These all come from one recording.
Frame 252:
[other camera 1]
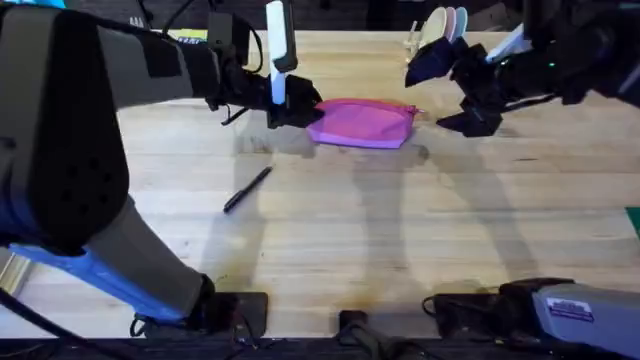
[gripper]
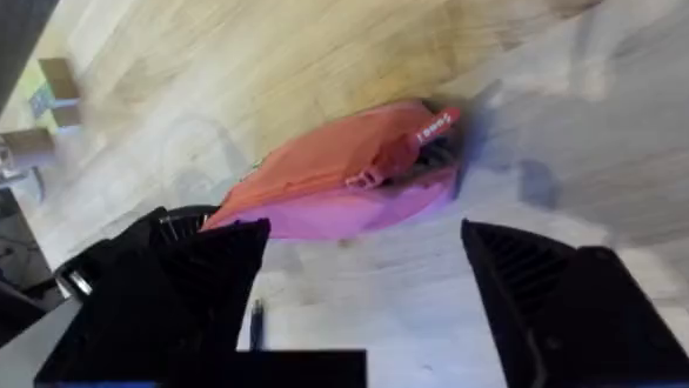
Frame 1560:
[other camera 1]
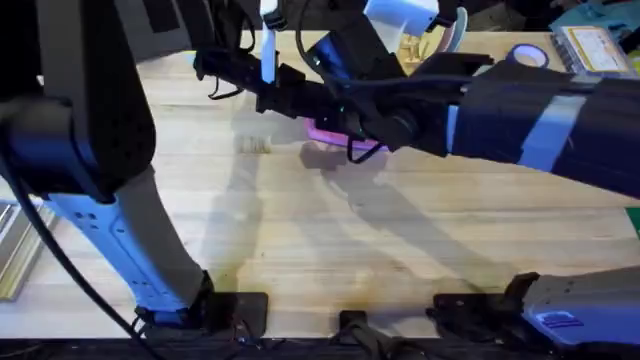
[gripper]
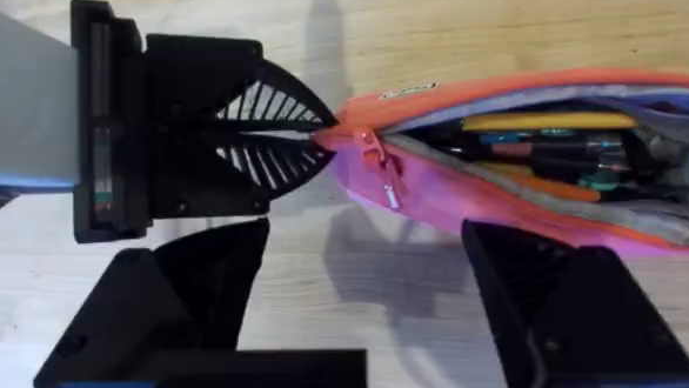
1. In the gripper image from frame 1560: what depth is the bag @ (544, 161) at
24.5 cm
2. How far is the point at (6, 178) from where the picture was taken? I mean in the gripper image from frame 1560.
14.3 cm
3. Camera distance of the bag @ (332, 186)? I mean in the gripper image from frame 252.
26.2 cm
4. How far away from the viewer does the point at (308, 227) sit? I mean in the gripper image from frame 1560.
33.1 cm
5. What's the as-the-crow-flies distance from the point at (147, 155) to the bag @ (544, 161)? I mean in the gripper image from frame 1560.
20.9 cm
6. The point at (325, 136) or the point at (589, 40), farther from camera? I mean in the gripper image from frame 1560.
The point at (589, 40)
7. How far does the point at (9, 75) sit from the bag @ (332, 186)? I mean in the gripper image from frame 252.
347.5 cm
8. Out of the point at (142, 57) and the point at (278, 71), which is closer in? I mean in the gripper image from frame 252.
The point at (278, 71)
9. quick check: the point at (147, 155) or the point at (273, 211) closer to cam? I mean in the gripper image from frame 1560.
The point at (147, 155)
